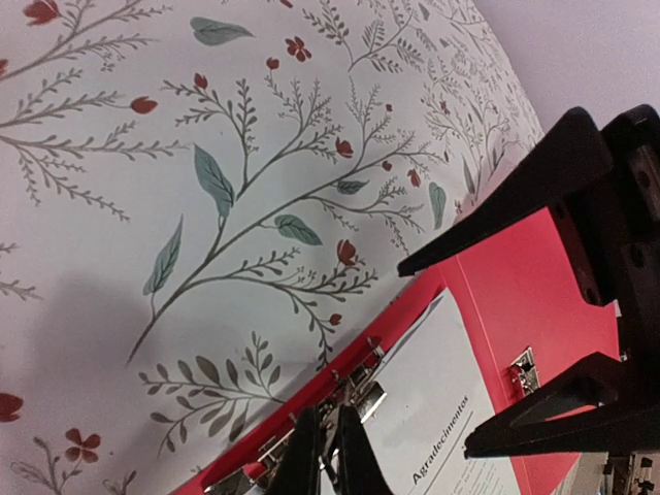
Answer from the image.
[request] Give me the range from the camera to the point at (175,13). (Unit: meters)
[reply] About 0.124 m
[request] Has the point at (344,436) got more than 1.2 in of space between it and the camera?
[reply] Yes
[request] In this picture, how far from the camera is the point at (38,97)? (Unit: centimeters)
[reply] About 8.5 cm
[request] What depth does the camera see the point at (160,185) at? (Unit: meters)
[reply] About 0.110 m
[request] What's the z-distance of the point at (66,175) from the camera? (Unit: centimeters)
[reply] About 8.9 cm
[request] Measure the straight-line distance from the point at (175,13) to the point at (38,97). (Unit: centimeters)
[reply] About 7.2 cm
